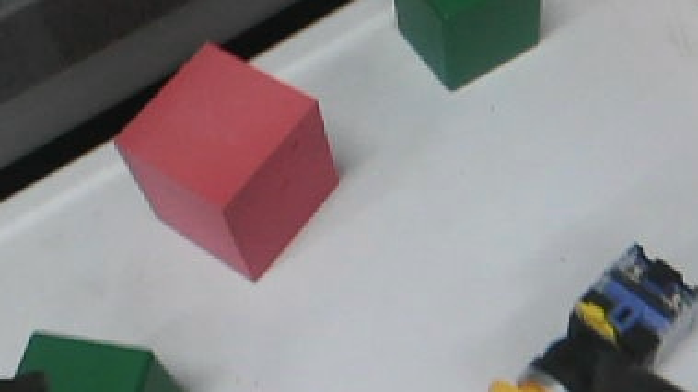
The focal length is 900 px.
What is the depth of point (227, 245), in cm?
35.8
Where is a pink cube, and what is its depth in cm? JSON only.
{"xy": [229, 161], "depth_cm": 33.7}
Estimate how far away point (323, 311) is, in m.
0.365
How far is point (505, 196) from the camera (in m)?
0.377
